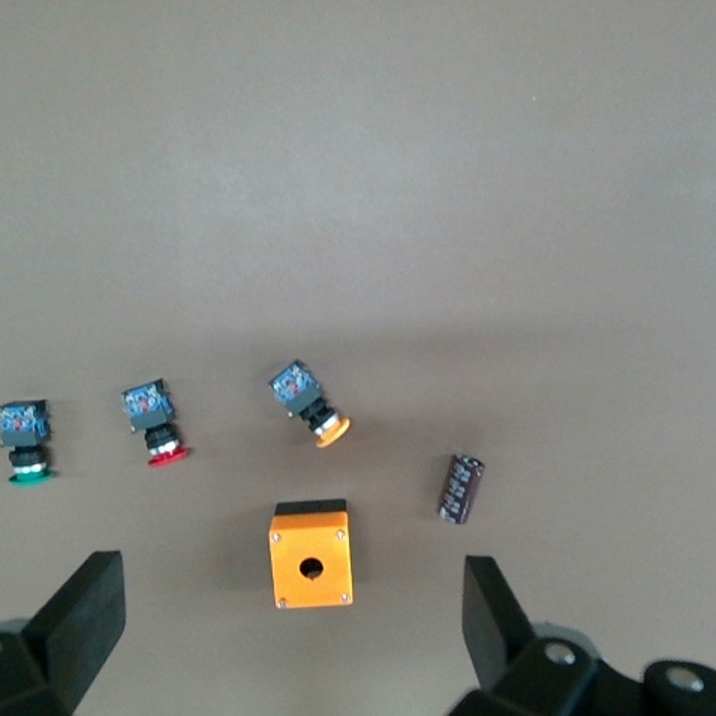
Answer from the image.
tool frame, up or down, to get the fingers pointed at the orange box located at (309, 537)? To aim directly at the orange box located at (309, 537), the end effector must shift, in its own frame, down.
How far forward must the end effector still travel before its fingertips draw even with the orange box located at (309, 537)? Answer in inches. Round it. In the gripper's forward direction, the gap from the tips to the orange box located at (309, 537) measures 14 inches.
